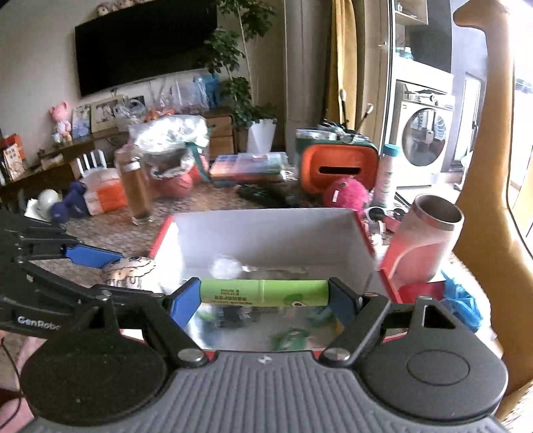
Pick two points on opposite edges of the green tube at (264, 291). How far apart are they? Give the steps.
Physical span ~ 1.6 cm
Edges: (264, 279), (264, 306)
Span in the image = 306 - 279 = 27 px
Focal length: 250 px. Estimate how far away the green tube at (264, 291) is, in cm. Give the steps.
Distance = focal length * physical span / span in the image = 250 * 1.6 / 27 = 14.8 cm
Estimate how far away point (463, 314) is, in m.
0.249
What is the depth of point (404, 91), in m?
1.382
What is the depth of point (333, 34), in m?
1.172
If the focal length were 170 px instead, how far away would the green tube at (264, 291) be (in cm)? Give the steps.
Distance = focal length * physical span / span in the image = 170 * 1.6 / 27 = 10.1 cm
